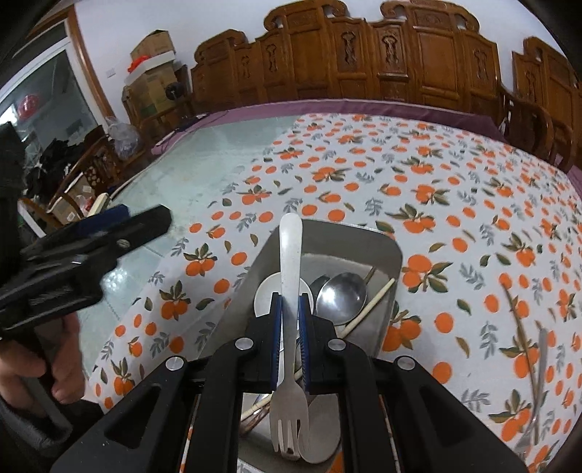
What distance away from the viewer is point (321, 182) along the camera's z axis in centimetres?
33.9

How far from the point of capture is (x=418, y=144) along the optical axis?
36.1 centimetres

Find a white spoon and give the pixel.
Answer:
(264, 291)

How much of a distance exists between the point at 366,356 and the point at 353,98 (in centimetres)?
123.3

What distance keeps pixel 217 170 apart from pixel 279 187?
0.645 ft

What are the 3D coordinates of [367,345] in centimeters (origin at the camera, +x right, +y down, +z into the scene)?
(6.8, 8.8, 17.4)

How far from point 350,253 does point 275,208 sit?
143 millimetres

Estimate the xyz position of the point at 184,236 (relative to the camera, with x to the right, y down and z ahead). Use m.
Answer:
(-0.168, -0.014, 0.333)

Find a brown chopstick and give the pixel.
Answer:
[520,328]

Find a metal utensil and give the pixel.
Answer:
(538,386)

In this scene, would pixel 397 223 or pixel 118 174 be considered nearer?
pixel 397 223

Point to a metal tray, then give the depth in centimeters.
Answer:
[391, 255], 18.3 centimeters

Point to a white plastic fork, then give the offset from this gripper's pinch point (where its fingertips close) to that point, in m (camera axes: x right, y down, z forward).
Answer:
(291, 255), offset (0.000, -0.031, -0.001)

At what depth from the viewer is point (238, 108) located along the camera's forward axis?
133.6cm

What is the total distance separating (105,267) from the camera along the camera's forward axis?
78 mm

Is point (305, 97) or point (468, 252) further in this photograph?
point (305, 97)

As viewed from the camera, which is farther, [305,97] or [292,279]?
[305,97]

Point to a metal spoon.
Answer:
[342,293]

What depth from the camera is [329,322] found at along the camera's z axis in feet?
0.324

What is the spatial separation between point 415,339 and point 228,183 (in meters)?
0.394

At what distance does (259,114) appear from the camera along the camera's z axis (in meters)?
1.065

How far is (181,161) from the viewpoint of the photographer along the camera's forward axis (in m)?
0.586

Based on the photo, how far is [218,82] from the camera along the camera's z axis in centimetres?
128.2
